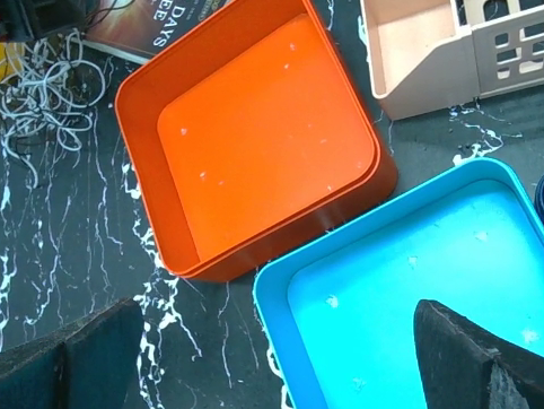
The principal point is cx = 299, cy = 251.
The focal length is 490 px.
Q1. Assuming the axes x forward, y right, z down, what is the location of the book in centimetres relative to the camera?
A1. (48.0, -15.3, -23.9)

